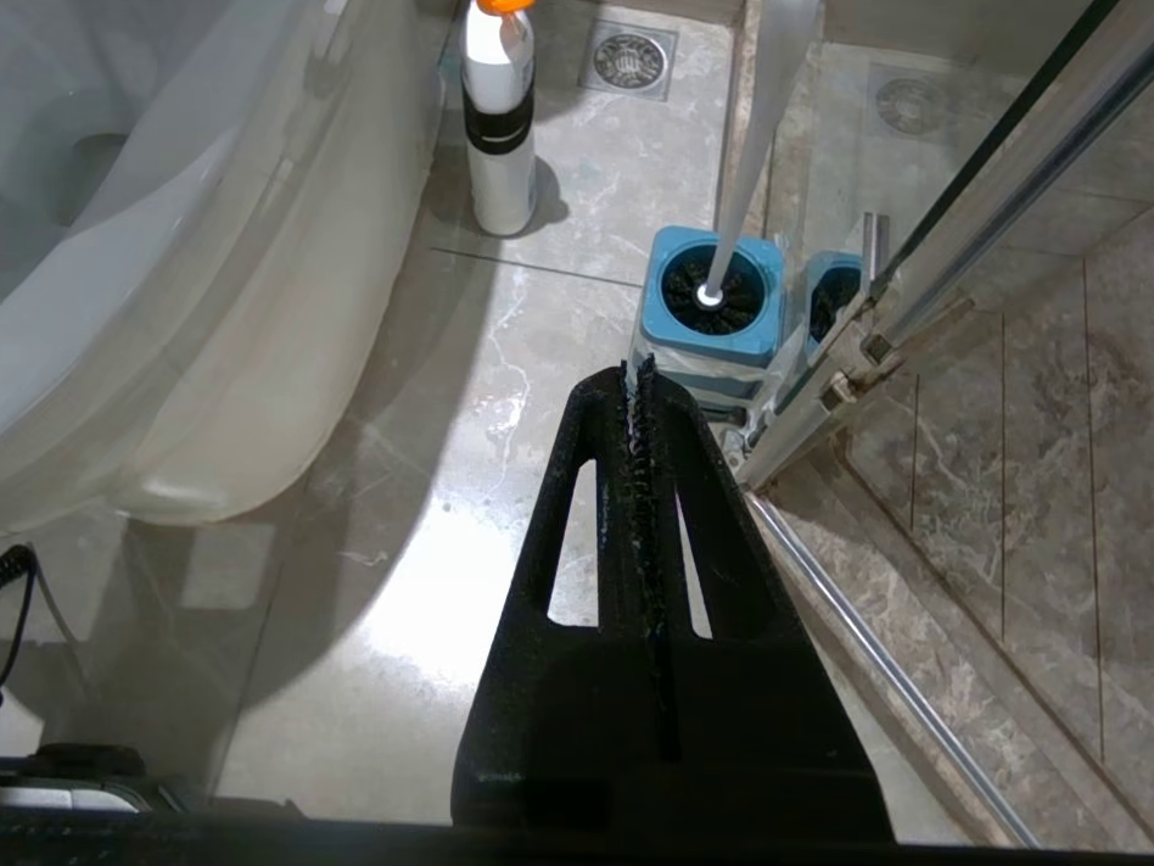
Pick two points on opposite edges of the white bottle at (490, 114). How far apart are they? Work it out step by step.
Real size: about 5.3 cm
Endpoints: (465, 115), (532, 114)
Size in the image = sqrt((532 - 465)^2 + (115 - 114)^2) = 67 px
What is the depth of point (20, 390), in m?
0.309
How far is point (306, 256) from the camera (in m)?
0.540
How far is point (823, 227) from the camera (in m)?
0.753
